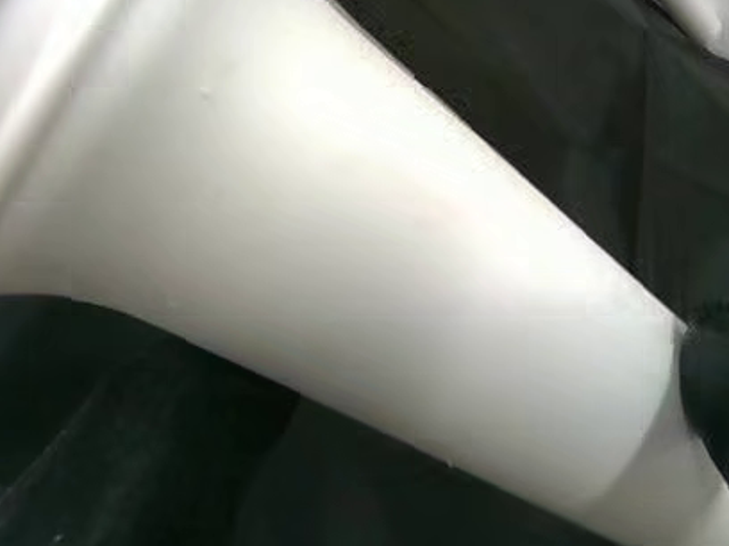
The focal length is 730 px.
Query: Which of the spot at [561, 106] or the spot at [59, 439] is the shorter distance from the camera?
Result: spot at [59, 439]
Query: Distance of the spot at [306, 65] from the lens (inches)?
Result: 2.5
Query: How far is the spot at [449, 213] from where the picture was taken (inches)?
Result: 2.8
